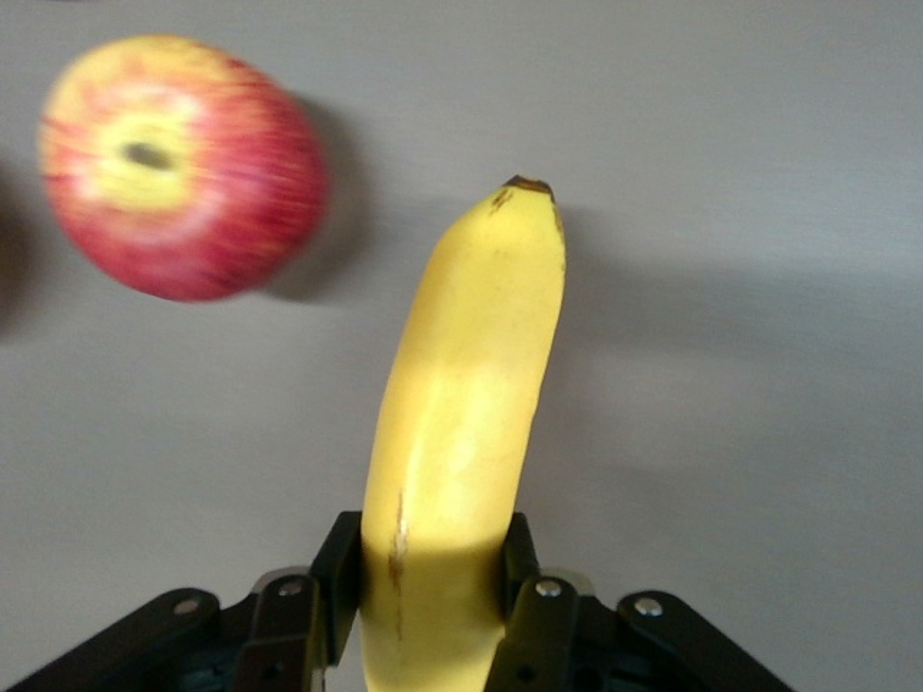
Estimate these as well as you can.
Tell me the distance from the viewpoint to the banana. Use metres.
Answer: Its depth is about 0.128 m.
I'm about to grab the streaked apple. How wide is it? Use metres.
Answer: roughly 0.070 m
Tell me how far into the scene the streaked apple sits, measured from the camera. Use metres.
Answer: Estimated at 0.143 m.
